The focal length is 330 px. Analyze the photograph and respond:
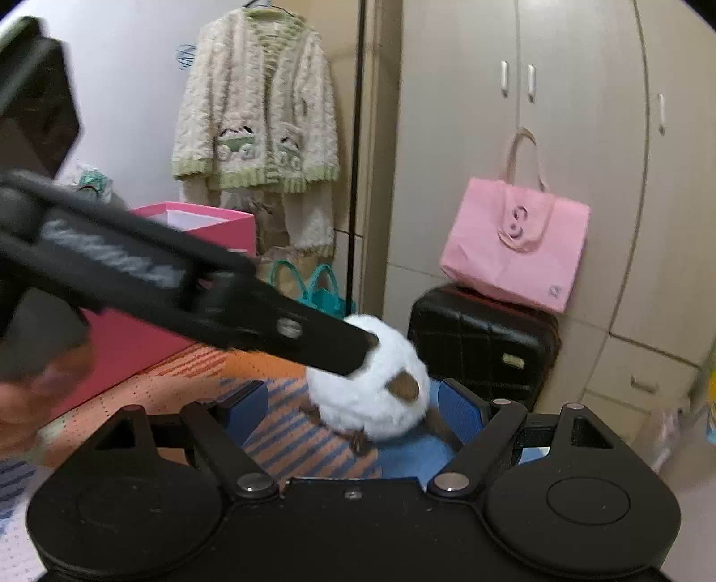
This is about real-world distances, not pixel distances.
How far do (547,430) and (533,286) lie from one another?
67.1 centimetres

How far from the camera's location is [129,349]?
237 millimetres

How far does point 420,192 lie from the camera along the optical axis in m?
0.902

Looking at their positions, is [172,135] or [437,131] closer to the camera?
[437,131]

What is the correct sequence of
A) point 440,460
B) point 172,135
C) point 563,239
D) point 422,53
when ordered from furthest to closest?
1. point 172,135
2. point 422,53
3. point 563,239
4. point 440,460

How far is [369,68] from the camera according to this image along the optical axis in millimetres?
946

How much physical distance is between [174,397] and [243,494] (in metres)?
0.217

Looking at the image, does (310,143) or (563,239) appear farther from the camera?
(310,143)

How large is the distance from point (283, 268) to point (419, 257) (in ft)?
1.566

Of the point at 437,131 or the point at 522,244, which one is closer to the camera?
the point at 522,244

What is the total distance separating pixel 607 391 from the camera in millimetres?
726

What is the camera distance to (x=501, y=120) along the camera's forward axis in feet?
2.267

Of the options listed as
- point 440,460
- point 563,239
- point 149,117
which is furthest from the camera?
point 149,117

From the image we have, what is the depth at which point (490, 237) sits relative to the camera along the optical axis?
715 mm

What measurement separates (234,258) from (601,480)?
0.087 m

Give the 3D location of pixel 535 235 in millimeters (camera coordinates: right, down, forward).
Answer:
(410, -169, 651)

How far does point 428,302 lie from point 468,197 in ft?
0.922

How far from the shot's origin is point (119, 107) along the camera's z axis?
0.985m

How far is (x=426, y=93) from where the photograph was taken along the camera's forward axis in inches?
30.74

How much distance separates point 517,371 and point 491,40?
85.0 centimetres

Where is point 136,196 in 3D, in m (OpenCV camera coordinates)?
(-0.982, -0.525, 1.226)

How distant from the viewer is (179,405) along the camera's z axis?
0.223 m

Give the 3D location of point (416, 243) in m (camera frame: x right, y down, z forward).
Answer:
(0.191, -0.202, 0.965)
